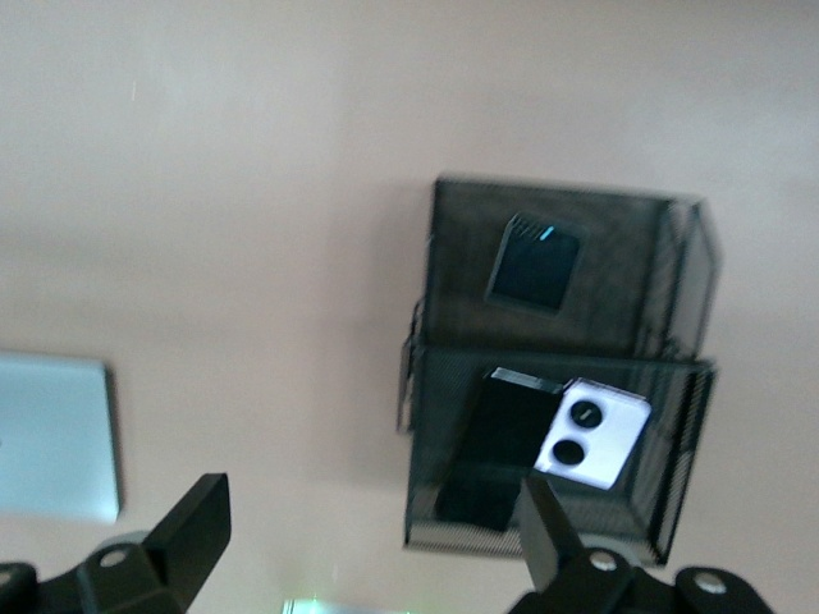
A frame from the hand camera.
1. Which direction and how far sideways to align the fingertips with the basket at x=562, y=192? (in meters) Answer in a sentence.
It comes to 0.171m right.
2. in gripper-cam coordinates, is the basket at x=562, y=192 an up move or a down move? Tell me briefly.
Looks like up.
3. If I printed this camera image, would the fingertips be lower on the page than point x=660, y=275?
Yes.
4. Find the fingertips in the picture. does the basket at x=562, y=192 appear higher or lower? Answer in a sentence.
The basket at x=562, y=192 is higher in the picture.
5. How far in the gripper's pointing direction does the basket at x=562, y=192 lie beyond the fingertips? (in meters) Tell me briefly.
Approximately 0.369m.
